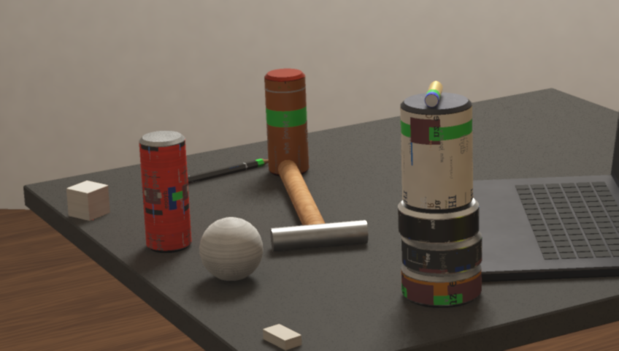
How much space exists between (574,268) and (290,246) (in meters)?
0.329

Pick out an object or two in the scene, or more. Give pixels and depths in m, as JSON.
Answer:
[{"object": "can", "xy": [165, 191], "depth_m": 2.026}]

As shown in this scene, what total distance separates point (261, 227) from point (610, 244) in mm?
419

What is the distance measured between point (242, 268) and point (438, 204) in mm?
242

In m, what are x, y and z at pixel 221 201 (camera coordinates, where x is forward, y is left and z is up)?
(2.226, 0.110, -0.032)

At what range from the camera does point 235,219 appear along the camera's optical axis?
6.374 ft

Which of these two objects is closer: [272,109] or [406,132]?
[406,132]

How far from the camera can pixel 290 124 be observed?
2.286 meters

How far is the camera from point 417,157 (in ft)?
5.955

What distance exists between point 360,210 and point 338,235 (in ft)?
0.447

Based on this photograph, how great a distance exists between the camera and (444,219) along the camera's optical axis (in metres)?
1.823

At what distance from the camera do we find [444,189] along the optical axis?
1.818 m

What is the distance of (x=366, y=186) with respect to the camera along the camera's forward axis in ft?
7.424

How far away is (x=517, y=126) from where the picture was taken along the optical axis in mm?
2495

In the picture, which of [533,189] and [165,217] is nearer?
[165,217]

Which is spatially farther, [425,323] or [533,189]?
[533,189]

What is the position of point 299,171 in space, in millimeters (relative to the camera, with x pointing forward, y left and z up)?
(2309, 13, 5)

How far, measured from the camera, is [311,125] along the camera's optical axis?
4.904 meters
